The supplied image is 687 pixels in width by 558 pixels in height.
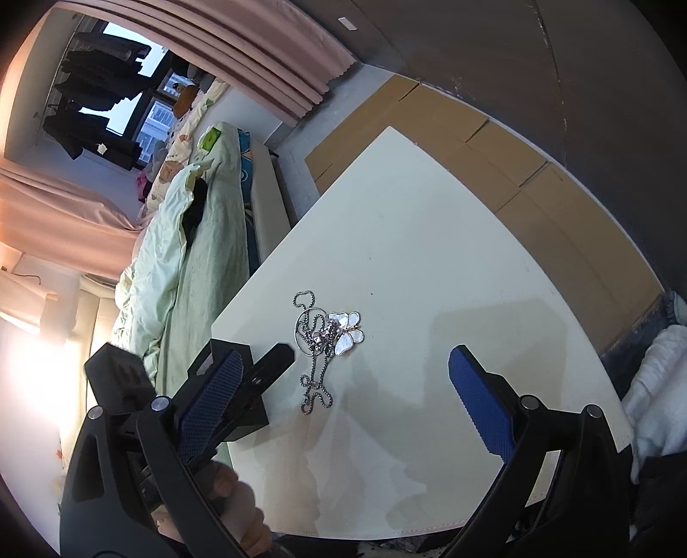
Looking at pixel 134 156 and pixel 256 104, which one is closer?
pixel 256 104

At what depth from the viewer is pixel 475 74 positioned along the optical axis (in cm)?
52.1

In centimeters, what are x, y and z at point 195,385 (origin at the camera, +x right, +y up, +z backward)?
(-5.4, -4.0, -7.9)

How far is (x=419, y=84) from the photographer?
3.019 feet

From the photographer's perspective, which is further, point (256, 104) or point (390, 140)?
point (256, 104)

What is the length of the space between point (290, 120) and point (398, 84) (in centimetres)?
74.5

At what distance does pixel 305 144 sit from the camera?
1418 millimetres

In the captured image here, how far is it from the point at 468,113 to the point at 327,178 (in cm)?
67.4

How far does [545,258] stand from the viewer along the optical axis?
1.597 feet

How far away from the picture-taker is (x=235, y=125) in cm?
143.9

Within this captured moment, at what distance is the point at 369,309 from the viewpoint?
0.232 metres

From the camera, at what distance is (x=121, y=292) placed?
125.6 centimetres

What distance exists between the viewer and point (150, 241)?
43.75 inches

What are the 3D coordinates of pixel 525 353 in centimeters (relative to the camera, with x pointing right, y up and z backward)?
(11.5, -5.0, -13.4)

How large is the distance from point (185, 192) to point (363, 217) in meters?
0.770

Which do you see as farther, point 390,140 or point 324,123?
point 324,123

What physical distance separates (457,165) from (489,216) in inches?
26.03
